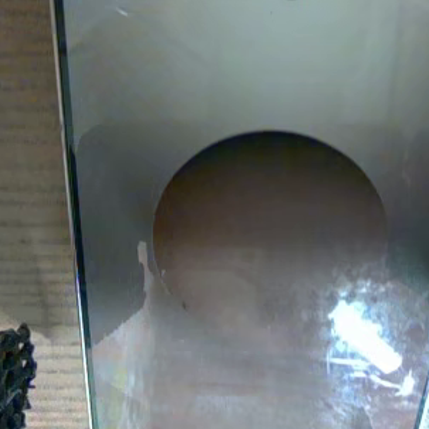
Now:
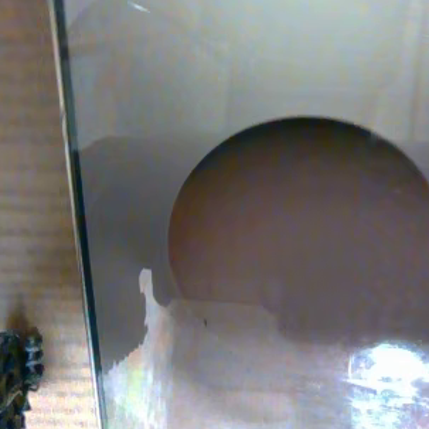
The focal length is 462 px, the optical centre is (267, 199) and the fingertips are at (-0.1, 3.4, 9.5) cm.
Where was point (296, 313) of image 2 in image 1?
[265, 298]
